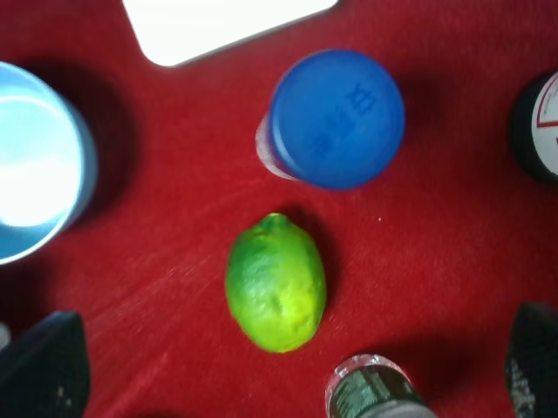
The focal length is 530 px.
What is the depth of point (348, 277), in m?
0.368
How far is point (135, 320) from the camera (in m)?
0.358
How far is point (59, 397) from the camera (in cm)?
11.0
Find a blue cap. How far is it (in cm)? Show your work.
Pixel: (337, 111)
Opposite edges: (336, 50), (336, 188)
Span in pixels = 188 − 50 = 138 px
Physical span ≈ 4.8 cm
Distance = focal length × physical span ÷ span in pixels = 530 × 4.8 ÷ 138 = 18.4 cm
